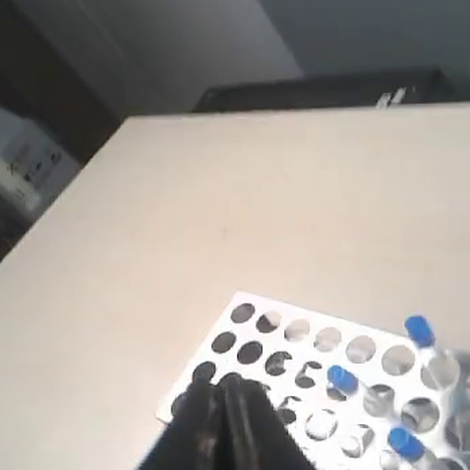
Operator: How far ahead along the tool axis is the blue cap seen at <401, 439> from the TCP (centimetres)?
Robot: The gripper's remaining advance to be level with the blue cap seen at <401, 439> is 20.0 cm.
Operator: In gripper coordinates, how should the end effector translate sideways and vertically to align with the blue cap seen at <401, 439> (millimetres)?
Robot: In the gripper frame, pointing the fingers straight at the blue cap seen at <401, 439> calls for a shift of 97 mm to the right and 151 mm down.
